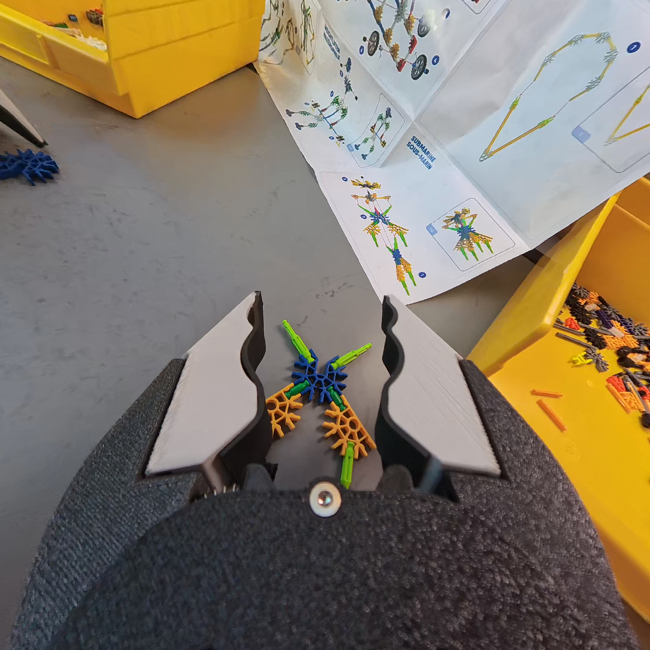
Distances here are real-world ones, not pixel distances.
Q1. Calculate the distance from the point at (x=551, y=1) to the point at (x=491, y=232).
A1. Looks like 175 mm.

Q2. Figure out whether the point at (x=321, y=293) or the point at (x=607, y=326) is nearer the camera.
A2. The point at (x=321, y=293) sits closer.

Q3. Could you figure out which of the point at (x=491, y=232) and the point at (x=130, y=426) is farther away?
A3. Looks like the point at (x=491, y=232).

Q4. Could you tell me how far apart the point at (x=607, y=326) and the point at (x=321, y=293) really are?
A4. ~298 mm

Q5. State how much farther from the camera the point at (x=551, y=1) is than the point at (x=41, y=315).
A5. 51 mm farther.

